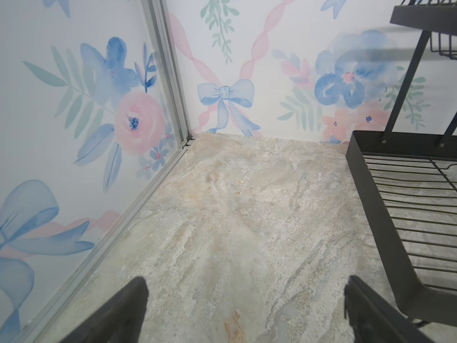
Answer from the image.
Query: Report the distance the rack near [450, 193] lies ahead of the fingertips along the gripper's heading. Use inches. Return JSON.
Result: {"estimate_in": 8.7}
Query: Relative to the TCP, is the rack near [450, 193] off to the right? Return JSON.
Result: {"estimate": true}
